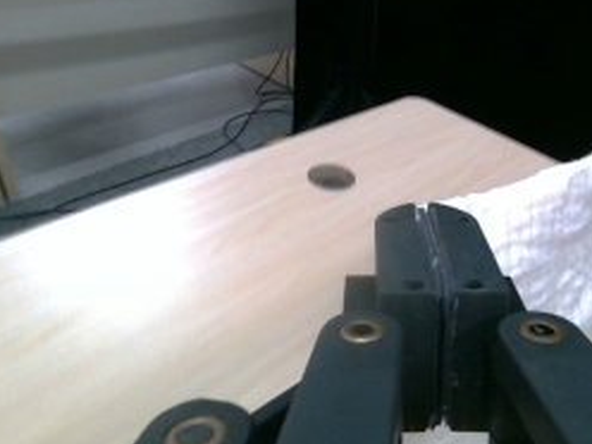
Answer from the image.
Can you tell how far the point at (25, 395) is from the camera? Measure in mm. I'd estimate 327 millimeters.
how far between the point at (8, 58) and the point at (418, 161)
Measure in mm. ~1152 millimeters
What margin of depth does the point at (340, 273) have over the point at (56, 428)? Measure in mm. Roughly 109 millimeters.
Let me know the depth of the point at (27, 96). Measure in mm. Looks like 1401 millimeters.
camera distance: the point at (478, 48) less than the point at (418, 161)? no
